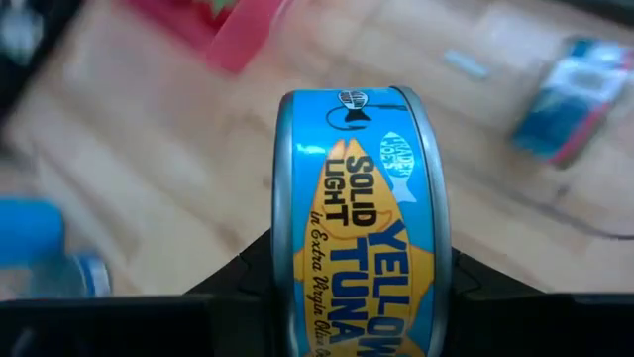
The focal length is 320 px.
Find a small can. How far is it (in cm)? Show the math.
Pixel: (362, 246)
Endpoints: (272, 221), (448, 221)
Size in the image = 448 - 272 = 176 px
Physical size ~ 3.6 cm
Distance = focal length * physical size / size in the image = 320 * 3.6 / 176 = 6.5 cm
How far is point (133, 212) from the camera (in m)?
0.35
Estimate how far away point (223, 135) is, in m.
0.34
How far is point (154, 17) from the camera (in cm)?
38.4
